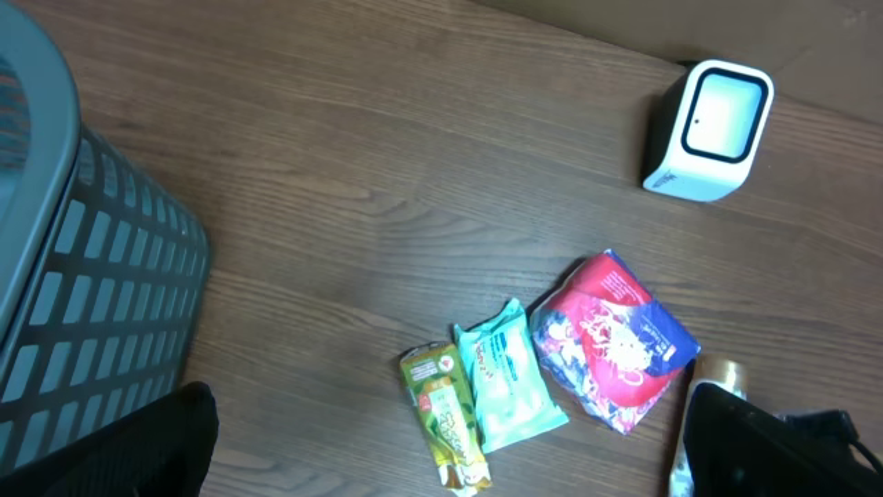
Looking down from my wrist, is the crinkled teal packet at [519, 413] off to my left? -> No
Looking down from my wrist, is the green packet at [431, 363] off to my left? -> Yes
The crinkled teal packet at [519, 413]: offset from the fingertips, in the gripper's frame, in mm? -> 73 millimeters right / 259 millimeters down / 248 millimeters forward
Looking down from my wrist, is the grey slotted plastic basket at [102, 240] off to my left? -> Yes
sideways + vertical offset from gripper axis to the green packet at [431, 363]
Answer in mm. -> 12 millimeters left / 205 millimeters down
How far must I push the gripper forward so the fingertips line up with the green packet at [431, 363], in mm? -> 257 millimeters
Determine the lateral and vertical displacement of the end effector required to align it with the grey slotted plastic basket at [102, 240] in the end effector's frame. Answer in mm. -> 189 millimeters left / 32 millimeters down
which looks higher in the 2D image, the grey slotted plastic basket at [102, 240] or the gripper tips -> The grey slotted plastic basket at [102, 240]
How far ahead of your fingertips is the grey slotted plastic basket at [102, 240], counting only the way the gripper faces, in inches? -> 6.0 inches
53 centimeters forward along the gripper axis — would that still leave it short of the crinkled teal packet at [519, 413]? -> No
